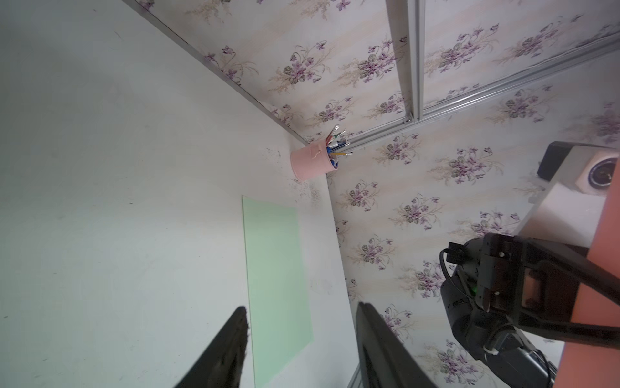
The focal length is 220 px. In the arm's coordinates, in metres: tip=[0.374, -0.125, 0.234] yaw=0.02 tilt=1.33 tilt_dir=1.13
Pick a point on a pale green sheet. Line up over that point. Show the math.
Pale green sheet: pixel (281, 324)
Spot straight below the gripper: (77, 329)
Gap right in the picture: about 0.309 m
Gap up in the picture: about 0.022 m
Picture right, in the arm's axes = (cos(yaw), sin(yaw)) = (cos(0.02), sin(0.02)) = (1.000, 0.020)
Picture up, in the arm's axes = (-sin(yaw), cos(yaw)) = (-0.020, 1.000)
Move = gap right * picture right + gap up * picture up = 0.309 * (1.000, 0.020) + 0.022 * (-0.020, 1.000) = (0.309, 0.028) m
Goal = tip + move = (0.374, -0.125) + (0.309, 0.028) = (0.683, -0.097) m
Distance to move = sqrt(0.309^2 + 0.028^2) = 0.310 m
Lined up to begin with (within 0.02 m)? 0.310 >= 0.02, so no
